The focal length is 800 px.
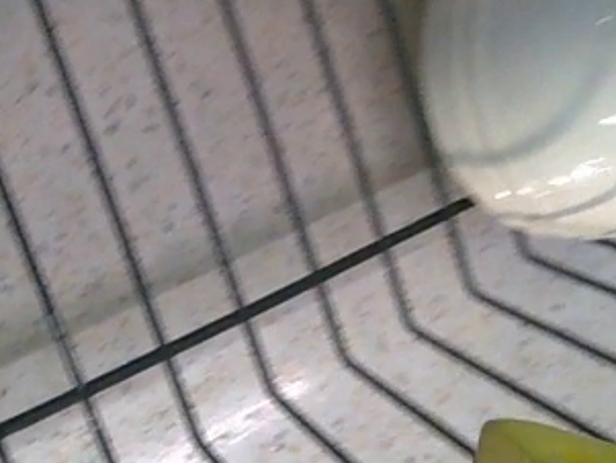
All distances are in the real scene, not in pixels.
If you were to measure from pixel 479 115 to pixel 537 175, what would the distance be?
23 millimetres

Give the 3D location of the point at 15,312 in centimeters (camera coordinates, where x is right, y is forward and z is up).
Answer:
(-8.4, 22.2, -2.3)

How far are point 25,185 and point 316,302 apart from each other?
10.3 cm

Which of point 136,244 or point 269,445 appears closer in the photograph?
point 136,244

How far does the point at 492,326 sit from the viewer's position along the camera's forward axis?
30.5 centimetres

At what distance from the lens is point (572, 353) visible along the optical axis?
32.5 cm

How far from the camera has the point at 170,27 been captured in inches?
9.35

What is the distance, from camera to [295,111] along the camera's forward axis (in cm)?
26.0

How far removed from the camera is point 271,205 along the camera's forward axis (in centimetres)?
25.9

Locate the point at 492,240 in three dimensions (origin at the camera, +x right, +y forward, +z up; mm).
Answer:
(66, 302, -3)

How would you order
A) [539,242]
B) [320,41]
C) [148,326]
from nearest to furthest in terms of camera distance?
[148,326], [320,41], [539,242]

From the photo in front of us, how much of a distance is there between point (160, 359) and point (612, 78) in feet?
0.493

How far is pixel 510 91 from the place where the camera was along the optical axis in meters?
0.229

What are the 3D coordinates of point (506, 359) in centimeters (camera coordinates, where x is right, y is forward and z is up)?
(7.2, 30.9, -4.6)

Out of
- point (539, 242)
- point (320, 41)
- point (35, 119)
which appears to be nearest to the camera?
point (35, 119)

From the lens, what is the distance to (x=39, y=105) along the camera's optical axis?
221 millimetres

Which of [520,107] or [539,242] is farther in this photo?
[539,242]

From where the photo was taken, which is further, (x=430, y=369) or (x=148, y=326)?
(x=430, y=369)

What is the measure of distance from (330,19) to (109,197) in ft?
0.312

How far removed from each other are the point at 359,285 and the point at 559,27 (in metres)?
0.104

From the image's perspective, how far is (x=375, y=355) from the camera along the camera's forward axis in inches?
11.10

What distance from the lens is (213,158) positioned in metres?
0.248

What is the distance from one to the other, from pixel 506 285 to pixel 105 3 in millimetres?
177
